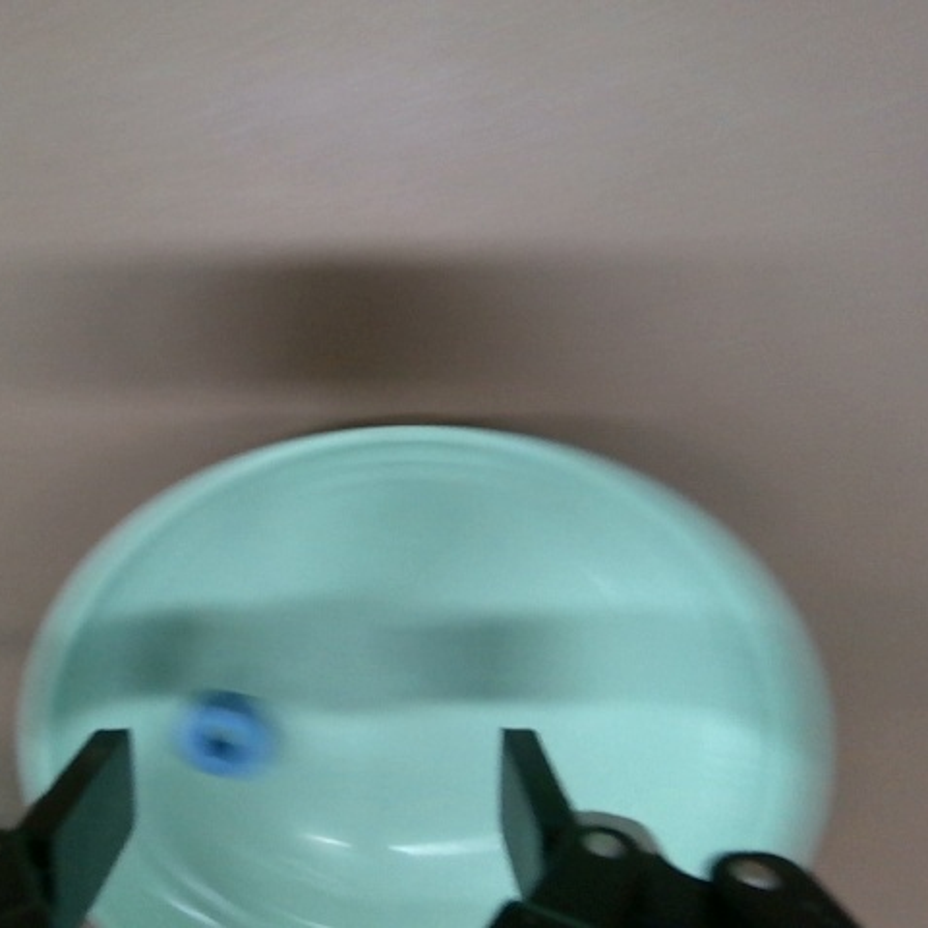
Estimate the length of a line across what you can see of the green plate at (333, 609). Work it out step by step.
Actual size: about 21.7 cm
Opposite edges: (26, 676), (820, 676)
Size in pixels = 820 - 26 = 794 px
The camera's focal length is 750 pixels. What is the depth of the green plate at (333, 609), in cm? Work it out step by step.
Depth = focal length * actual size / size in pixels = 750 * 21.7 / 794 = 20.5 cm
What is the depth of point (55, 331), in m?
0.19
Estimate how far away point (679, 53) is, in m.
0.16
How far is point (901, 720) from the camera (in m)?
0.21
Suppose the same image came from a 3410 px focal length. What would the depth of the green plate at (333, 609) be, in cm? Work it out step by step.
Depth = focal length * actual size / size in pixels = 3410 * 21.7 / 794 = 93.2 cm
